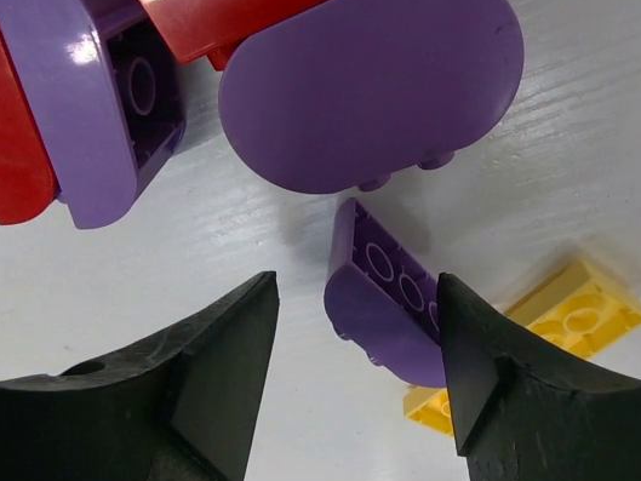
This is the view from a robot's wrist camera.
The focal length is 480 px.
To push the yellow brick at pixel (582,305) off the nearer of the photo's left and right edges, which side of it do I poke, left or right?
Left.
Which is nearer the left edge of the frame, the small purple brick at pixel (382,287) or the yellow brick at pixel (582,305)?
The small purple brick.
